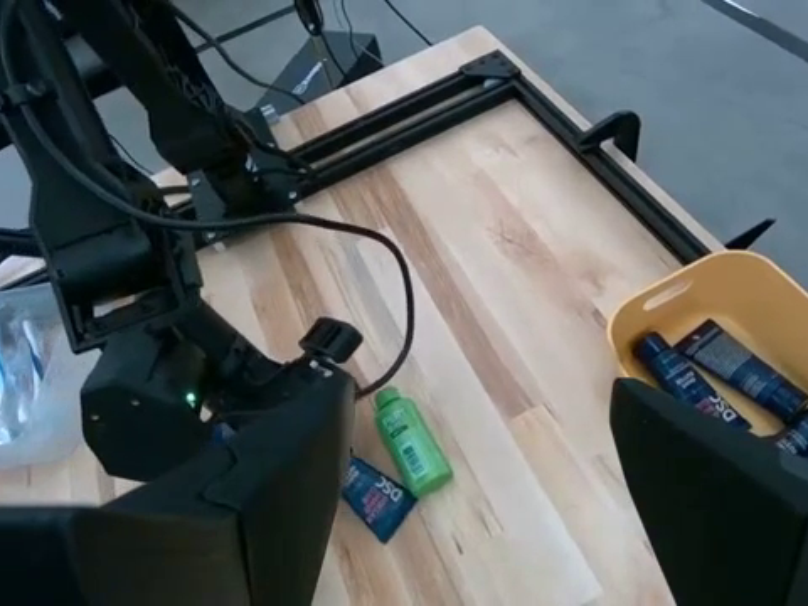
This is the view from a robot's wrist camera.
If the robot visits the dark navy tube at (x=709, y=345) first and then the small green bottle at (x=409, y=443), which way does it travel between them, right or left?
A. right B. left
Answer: B
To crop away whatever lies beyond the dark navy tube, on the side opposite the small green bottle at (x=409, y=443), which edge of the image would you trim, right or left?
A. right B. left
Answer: A
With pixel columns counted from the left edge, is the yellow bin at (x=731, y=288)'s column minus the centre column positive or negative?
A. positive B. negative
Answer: A
